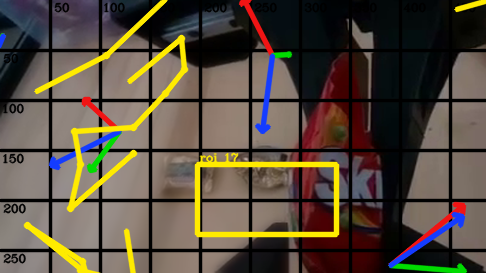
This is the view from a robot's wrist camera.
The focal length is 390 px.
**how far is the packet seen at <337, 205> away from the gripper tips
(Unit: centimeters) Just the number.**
2.3

